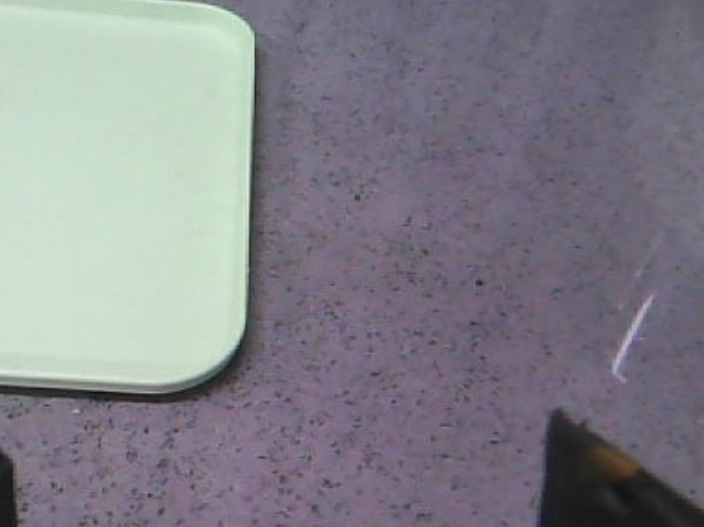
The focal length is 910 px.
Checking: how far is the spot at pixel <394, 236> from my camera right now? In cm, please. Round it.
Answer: 41 centimeters
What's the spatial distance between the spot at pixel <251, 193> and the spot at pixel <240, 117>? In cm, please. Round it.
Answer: 5 centimeters
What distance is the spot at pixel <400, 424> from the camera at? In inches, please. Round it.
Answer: 13 inches
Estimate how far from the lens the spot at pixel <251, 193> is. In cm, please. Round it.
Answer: 41 centimeters
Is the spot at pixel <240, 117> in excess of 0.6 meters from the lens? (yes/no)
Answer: no
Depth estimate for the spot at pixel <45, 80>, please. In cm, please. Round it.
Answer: 45 centimeters
